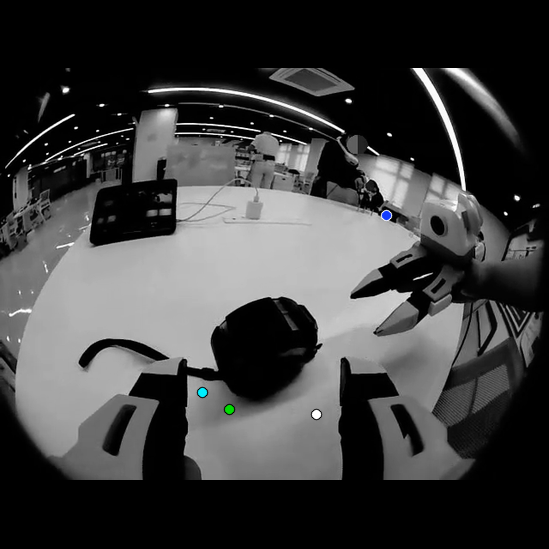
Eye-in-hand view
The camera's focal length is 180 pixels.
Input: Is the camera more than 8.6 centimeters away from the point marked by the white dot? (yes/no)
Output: yes
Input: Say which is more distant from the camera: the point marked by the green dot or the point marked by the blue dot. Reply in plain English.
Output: That would be the point marked by the blue dot.
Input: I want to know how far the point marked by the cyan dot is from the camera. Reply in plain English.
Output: Looks like 13.5 centimeters.
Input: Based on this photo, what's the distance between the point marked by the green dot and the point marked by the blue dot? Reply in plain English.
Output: Close to 198.3 centimeters.
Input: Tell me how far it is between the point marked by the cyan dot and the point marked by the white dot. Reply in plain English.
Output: I get 11.2 centimeters.
